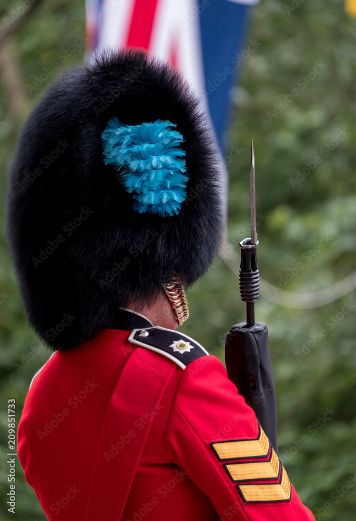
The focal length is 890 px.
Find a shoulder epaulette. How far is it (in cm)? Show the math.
Pixel: (168, 344)
Edges: (132, 332), (208, 354)
Size in pixels = sqrt((208 - 132)**2 + (354 - 332)**2) = 79 px
Physical size ~ 11.7 cm
Depth = focal length * physical size / size in pixels = 890 * 11.7 / 79 = 131.8 cm
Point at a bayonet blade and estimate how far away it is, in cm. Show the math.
Pixel: (253, 196)
Edges: (252, 140), (253, 243)
Size in pixels = sqrt((253 - 252)**2 + (243 - 140)**2) = 103 px
Physical size ~ 16.1 cm
Depth = focal length * physical size / size in pixels = 890 * 16.1 / 103 = 139.1 cm
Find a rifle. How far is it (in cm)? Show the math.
Pixel: (251, 335)
Edges: (251, 145), (277, 453)
Size in pixels = sqrt((277 - 251)**2 + (453 - 145)**2) = 309 px
Physical size ~ 47.5 cm
Depth = focal length * physical size / size in pixels = 890 * 47.5 / 309 = 136.8 cm
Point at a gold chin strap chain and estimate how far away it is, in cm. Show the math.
Pixel: (177, 298)
Edges: (173, 276), (184, 321)
Size in pixels = sqrt((184 - 173)**2 + (321 - 276)**2) = 46 px
Physical size ~ 7.1 cm
Depth = focal length * physical size / size in pixels = 890 * 7.1 / 46 = 137.4 cm
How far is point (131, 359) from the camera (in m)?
1.29
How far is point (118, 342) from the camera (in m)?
1.33
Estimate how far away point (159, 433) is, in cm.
125.7
